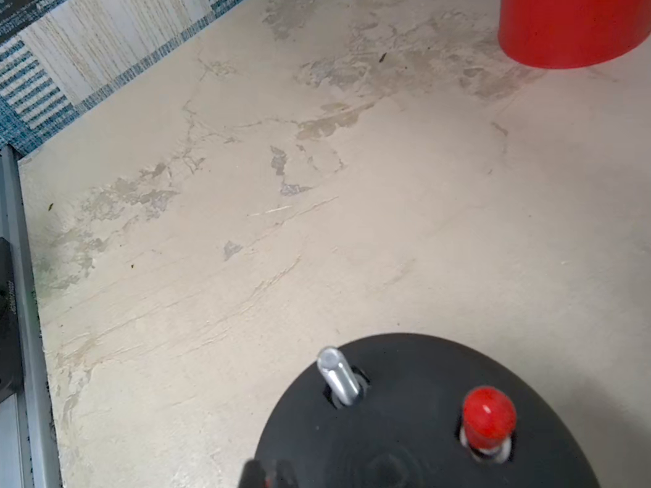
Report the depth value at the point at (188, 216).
about 37.1 centimetres
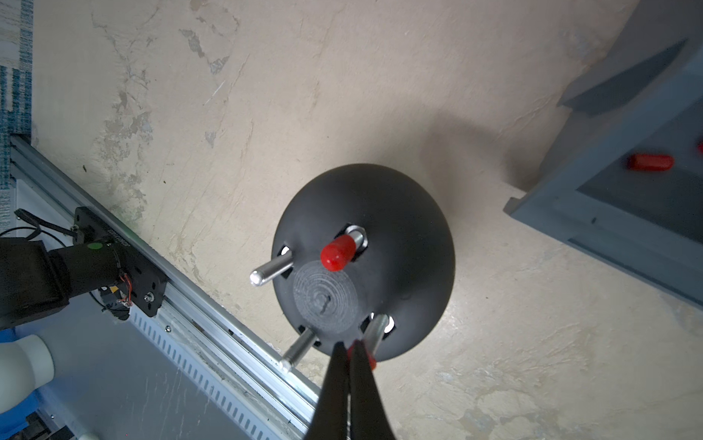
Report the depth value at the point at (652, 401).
about 18.2 centimetres
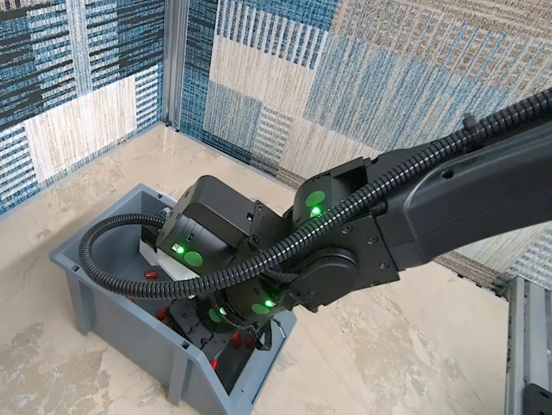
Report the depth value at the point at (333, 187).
about 27.0 centimetres
